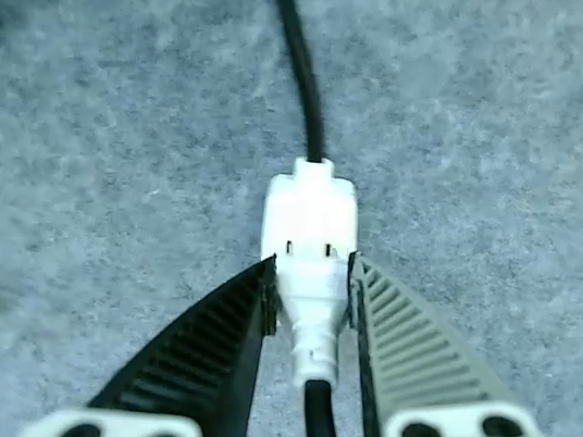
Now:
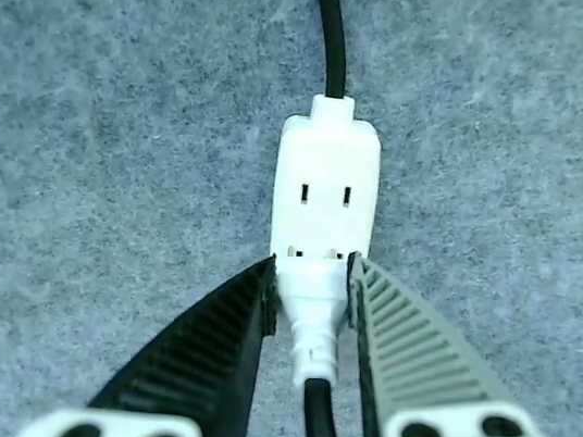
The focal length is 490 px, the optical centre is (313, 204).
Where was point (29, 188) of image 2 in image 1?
[44, 235]
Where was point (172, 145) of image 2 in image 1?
[170, 198]
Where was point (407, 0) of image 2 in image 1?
[376, 77]
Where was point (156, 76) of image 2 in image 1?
[150, 141]
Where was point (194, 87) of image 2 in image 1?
[186, 150]
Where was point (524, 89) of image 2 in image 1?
[490, 152]
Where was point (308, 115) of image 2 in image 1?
[291, 174]
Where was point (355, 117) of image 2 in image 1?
[334, 176]
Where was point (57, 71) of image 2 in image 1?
[61, 137]
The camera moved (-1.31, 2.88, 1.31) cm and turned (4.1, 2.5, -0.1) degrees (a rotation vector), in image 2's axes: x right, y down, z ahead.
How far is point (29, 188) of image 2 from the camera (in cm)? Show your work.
Match in image 1: (44, 235)
Lens distortion: small
Corrected for the turn = (44, 235) rotated by (-4.1, -2.5, 0.1) degrees = (13, 271)
Parallax in y = 271 - 188 = 83 px
Pixels from centre = 271 - 204 = 67 px
Depth = (focal length * move down - pixels from centre * move ahead) / parallax = (490 * 2.88 - 67 * 1.31) / 83 = (1411.2 - 87.77) / 83 = 1323.43 / 83 = 15.9 cm
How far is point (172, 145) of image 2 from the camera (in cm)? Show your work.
Match in image 1: (170, 198)
Lens distortion: small
Corrected for the turn = (170, 198) rotated by (-4.1, -2.5, 0.1) degrees = (146, 233)
Parallax in y = 233 - 145 = 88 px
Pixels from centre = 233 - 204 = 29 px
Depth = (focal length * move down - pixels from centre * move ahead) / parallax = (490 * 2.88 - 29 * 1.31) / 88 = (1411.2 - 37.99) / 88 = 1373.21 / 88 = 15.6 cm
